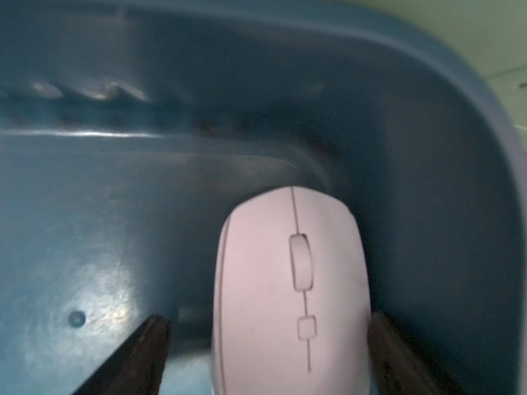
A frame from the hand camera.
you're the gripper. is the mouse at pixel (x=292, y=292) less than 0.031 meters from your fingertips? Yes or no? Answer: Yes
